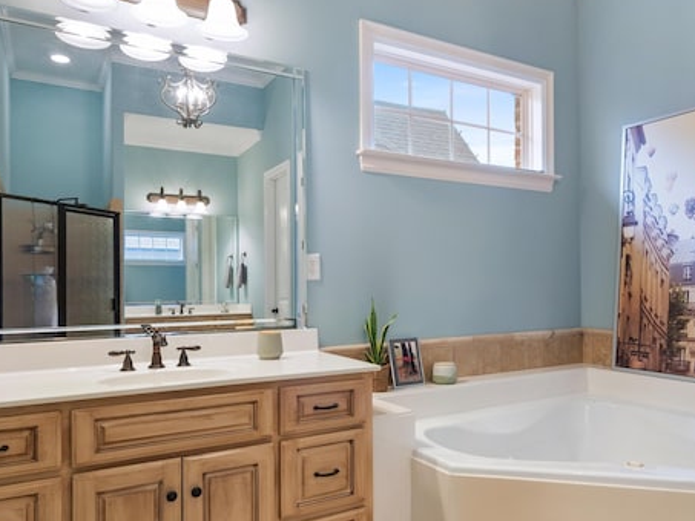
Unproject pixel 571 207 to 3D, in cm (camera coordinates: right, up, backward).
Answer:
(138, 32, -316)

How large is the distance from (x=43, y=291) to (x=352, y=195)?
51.2 inches

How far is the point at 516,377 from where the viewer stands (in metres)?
2.72

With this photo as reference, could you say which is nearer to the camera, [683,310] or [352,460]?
[352,460]

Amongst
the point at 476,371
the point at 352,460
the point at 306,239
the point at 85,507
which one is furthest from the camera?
the point at 476,371

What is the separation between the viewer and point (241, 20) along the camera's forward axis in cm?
224

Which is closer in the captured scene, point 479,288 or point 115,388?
point 115,388

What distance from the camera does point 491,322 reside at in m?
2.85

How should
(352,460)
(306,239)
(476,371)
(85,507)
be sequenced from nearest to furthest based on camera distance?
(85,507)
(352,460)
(306,239)
(476,371)

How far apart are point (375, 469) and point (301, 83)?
1654 millimetres

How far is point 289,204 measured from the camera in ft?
7.64

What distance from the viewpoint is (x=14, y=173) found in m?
1.86

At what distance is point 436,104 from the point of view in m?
2.82

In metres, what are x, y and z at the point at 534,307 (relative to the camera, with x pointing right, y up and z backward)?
(1.10, -0.28, -2.99)

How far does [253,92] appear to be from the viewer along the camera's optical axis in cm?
228

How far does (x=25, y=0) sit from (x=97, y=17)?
22cm

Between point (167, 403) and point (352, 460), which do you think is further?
point (352, 460)

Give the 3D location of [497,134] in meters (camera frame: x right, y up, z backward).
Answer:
(0.88, 0.73, -3.04)

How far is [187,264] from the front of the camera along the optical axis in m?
2.12

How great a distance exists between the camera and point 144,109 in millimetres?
2101

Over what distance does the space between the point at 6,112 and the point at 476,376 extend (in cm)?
233

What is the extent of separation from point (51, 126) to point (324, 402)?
1.36 meters

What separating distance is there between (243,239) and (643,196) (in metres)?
2.12
